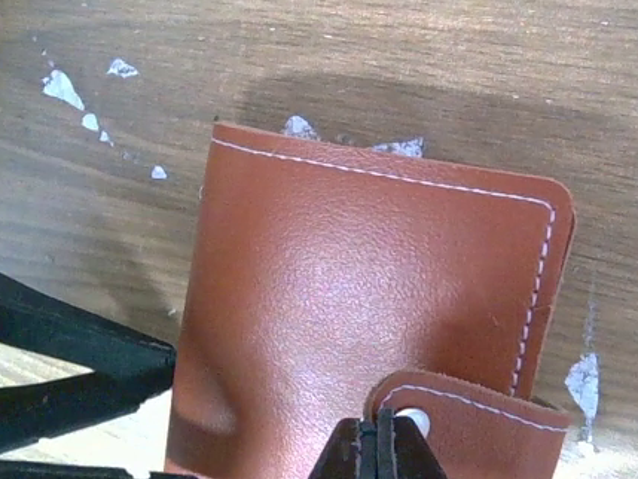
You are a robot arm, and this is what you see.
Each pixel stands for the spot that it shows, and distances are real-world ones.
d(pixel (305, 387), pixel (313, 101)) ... 2.4in
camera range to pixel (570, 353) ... 4.4in
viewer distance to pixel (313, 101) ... 5.0in
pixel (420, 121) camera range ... 4.7in
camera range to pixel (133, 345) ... 5.5in
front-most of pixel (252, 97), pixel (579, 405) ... pixel (579, 405)
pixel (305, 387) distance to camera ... 4.6in
